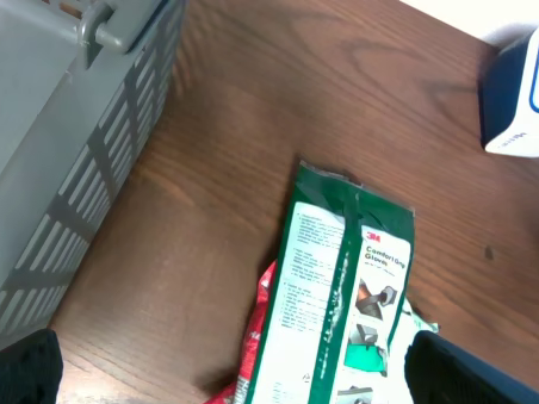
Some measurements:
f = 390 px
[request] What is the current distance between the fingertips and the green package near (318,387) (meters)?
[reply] 0.273 meters
